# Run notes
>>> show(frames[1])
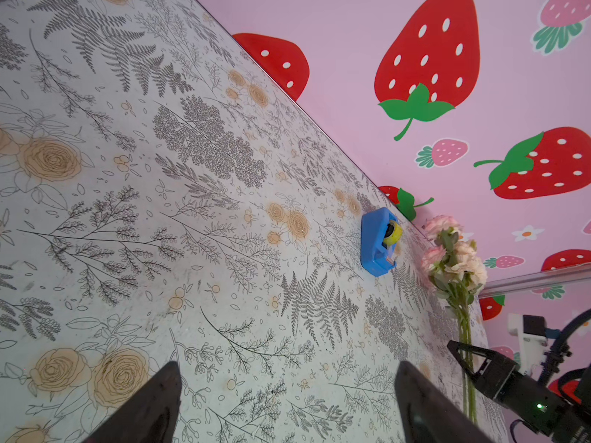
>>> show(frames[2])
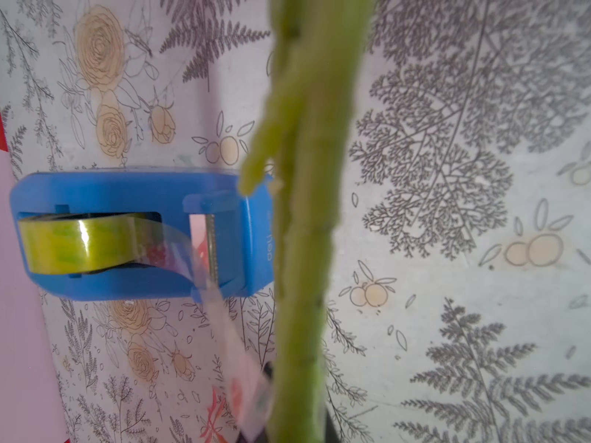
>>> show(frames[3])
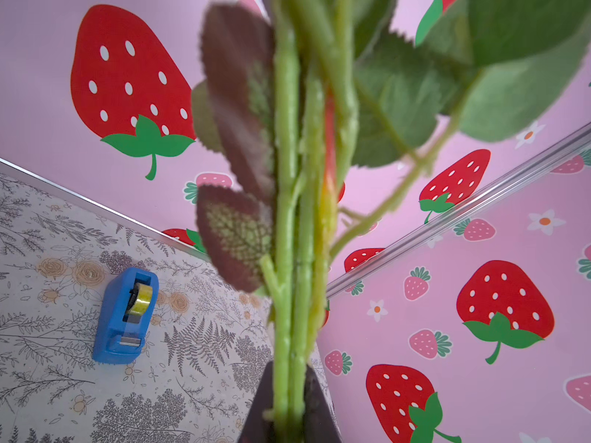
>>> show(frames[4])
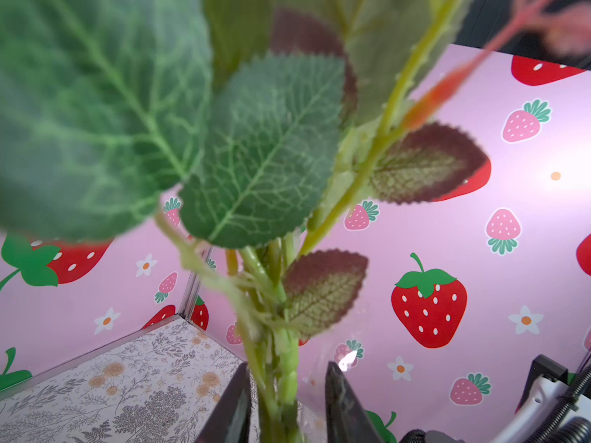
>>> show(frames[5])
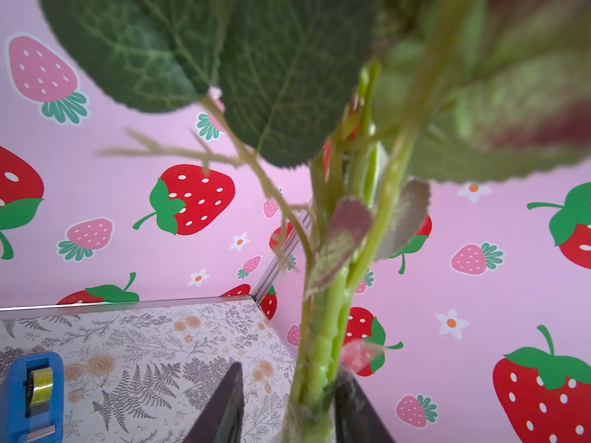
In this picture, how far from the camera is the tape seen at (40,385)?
30.6 centimeters
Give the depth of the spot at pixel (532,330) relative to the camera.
49.8 centimeters
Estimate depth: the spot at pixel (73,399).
35.6 centimeters
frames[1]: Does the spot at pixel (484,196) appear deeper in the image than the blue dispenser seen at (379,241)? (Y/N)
Y
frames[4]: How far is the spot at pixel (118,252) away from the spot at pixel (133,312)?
19.0 centimeters
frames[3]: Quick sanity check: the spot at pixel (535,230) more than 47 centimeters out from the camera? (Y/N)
Y
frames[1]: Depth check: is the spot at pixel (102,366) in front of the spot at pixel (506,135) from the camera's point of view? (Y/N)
Y
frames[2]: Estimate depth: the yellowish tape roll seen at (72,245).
9.0 centimeters
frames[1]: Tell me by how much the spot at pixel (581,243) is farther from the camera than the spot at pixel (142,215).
40.3 centimeters
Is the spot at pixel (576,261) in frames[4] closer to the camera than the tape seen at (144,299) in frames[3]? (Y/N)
N
